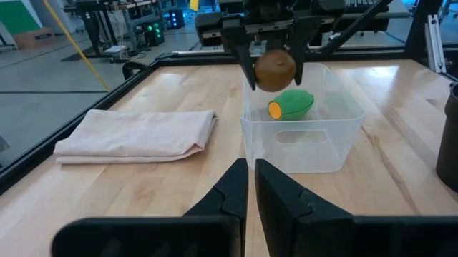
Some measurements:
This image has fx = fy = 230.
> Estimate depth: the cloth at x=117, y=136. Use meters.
Looks like 0.367 m.
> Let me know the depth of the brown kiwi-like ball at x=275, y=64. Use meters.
It's roughly 0.266 m from the lens.
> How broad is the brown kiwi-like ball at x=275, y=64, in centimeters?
I'd say 4.6 cm.
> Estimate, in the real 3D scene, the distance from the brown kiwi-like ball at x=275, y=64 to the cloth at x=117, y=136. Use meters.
Estimated: 0.267 m.
